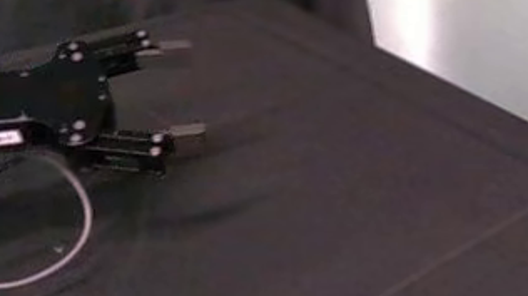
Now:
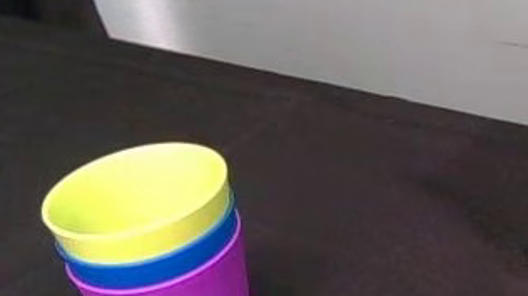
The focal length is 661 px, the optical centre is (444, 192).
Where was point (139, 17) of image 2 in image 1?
[400, 4]
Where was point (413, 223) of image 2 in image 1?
out of view
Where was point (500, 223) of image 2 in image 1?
out of view
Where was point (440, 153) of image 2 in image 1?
out of view
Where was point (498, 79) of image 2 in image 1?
out of view
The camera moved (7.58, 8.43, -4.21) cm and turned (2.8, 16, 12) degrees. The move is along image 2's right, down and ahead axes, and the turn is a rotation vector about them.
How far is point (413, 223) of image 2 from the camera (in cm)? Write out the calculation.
In image 1: out of view, so can't triangulate
Depth ≈ 38.6 cm
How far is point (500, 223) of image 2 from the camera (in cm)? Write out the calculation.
In image 1: out of view, so can't triangulate
Depth ≈ 38.1 cm
